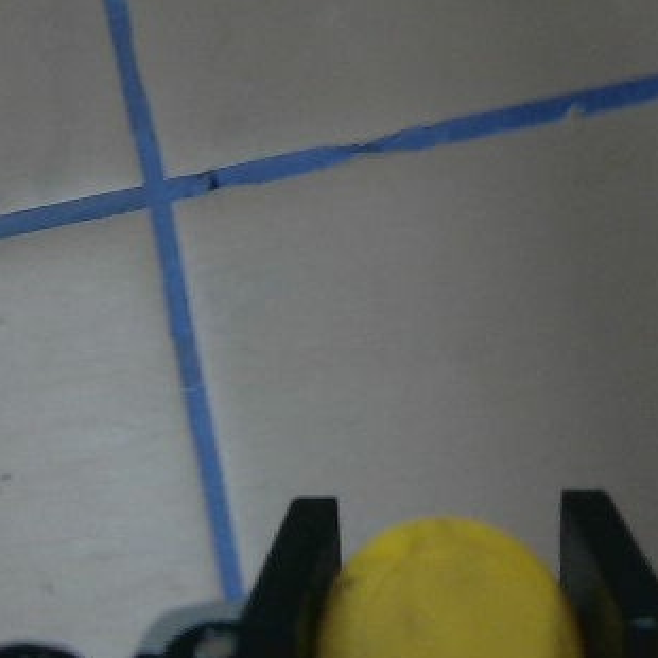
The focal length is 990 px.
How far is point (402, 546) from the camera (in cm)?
14.5
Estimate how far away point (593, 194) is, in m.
0.398
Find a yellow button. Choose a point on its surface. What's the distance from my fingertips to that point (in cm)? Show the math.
Where the fingertips would meet: at (444, 553), depth ~ 16.0 cm
Yellow button: at (444, 616), depth ~ 13.3 cm
Ahead = object depth - fingertip depth = 13.3 - 16.0 = -2.7 cm
Right of the fingertips ~ -0.2 cm
Down from the fingertips ~ -0.1 cm
Straight-line distance = sqrt(ahead**2 + right**2 + down**2) = sqrt((-2.7)**2 + (-0.2)**2 + (-0.1)**2) = 2.7 cm
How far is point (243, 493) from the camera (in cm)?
42.6
